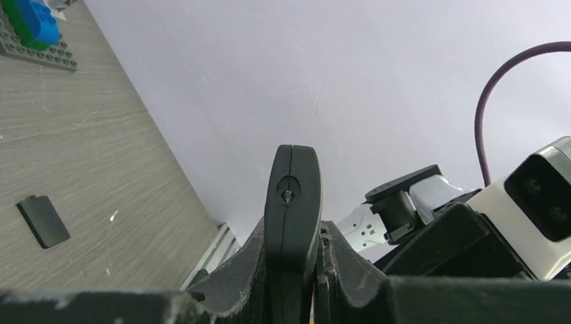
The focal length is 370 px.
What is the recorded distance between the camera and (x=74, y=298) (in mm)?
34

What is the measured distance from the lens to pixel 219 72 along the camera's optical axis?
79.8 centimetres

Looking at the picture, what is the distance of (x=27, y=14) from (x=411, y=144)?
2.284 feet

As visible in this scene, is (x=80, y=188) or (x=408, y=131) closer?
(x=80, y=188)

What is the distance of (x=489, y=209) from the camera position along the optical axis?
7.98 inches

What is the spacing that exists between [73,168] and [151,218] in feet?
0.494

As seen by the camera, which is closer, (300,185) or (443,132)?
(300,185)

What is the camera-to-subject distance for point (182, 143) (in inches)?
32.65

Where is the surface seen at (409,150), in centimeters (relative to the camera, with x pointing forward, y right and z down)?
(79.8, 27.2, -2.6)

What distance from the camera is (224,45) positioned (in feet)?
2.583

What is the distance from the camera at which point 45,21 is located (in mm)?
522

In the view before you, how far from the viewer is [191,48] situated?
79.3cm

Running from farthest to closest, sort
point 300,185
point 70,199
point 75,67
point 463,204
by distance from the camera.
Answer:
point 75,67 > point 70,199 > point 463,204 > point 300,185

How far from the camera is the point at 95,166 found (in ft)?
1.800

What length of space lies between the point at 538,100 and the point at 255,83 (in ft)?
1.976

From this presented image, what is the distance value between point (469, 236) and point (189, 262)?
55.8 centimetres

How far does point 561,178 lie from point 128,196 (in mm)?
565

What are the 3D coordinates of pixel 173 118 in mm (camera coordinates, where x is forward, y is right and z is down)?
(822, -242, -94)

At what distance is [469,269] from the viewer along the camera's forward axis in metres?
0.194

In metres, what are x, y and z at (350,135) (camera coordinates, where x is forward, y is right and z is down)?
(0.801, 0.142, -0.057)

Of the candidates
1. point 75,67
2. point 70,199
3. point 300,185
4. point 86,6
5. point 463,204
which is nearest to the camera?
point 300,185

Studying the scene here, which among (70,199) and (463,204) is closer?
(463,204)

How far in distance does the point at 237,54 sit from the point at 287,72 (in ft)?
0.359
